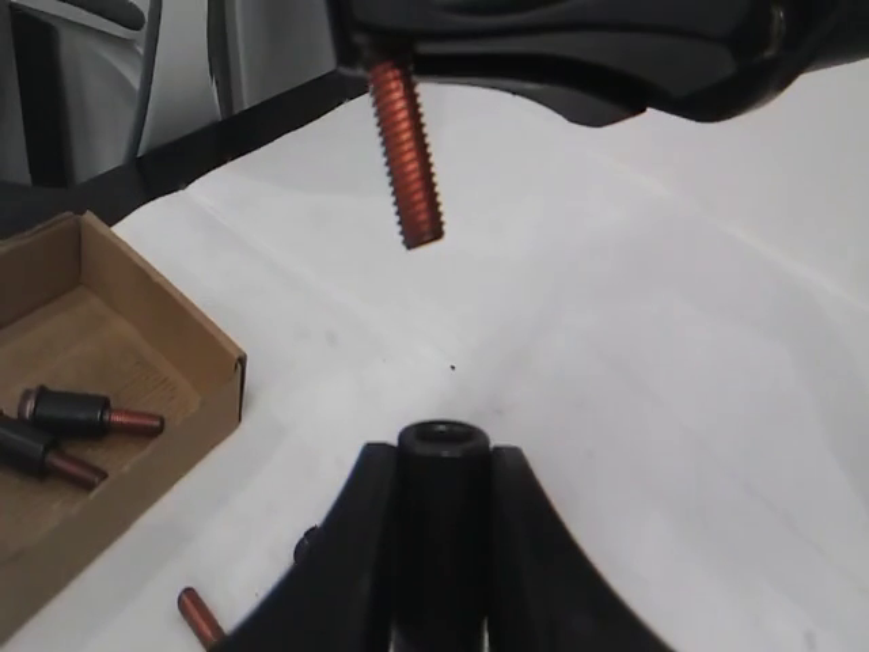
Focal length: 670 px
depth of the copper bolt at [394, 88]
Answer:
0.118 m
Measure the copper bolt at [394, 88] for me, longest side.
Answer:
0.032 m
